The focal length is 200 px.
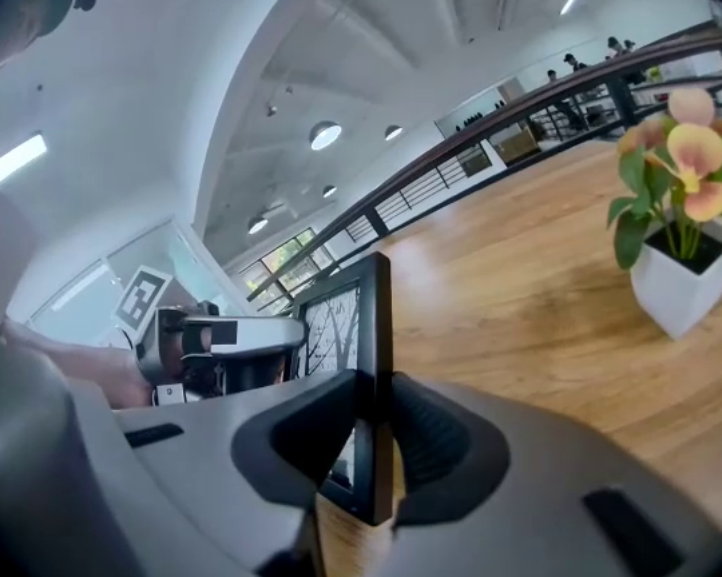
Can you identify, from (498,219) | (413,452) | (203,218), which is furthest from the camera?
(203,218)

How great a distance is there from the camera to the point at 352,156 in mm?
5169

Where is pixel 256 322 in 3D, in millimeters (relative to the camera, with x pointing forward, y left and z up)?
(153, 85, -28)

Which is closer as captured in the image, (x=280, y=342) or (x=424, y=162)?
(x=280, y=342)

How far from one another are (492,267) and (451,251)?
13.4 centimetres

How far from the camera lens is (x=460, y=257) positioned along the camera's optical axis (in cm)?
34.6

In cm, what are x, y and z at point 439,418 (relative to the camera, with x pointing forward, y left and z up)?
(6.8, -3.0, -5.1)

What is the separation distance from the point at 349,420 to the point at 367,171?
21.665ft

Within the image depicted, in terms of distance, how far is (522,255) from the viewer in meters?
0.234

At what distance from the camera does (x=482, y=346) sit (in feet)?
0.591

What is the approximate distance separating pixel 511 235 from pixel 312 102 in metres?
4.284

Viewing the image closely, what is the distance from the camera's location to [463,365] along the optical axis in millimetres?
179

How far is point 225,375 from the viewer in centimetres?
16.2

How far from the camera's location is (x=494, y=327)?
0.611ft

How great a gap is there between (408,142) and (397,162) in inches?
25.62

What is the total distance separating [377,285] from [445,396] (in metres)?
0.072

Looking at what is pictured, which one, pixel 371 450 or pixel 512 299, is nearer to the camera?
pixel 371 450

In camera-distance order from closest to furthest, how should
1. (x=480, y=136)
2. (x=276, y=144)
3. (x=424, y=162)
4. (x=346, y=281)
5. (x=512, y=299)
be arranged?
(x=346, y=281) → (x=512, y=299) → (x=480, y=136) → (x=424, y=162) → (x=276, y=144)

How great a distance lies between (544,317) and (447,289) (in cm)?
15.4

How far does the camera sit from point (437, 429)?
2.68 inches

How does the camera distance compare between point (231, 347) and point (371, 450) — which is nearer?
point (371, 450)

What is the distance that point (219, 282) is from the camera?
2.140m

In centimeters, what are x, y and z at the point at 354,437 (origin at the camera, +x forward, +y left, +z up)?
(10.3, 0.4, -8.6)
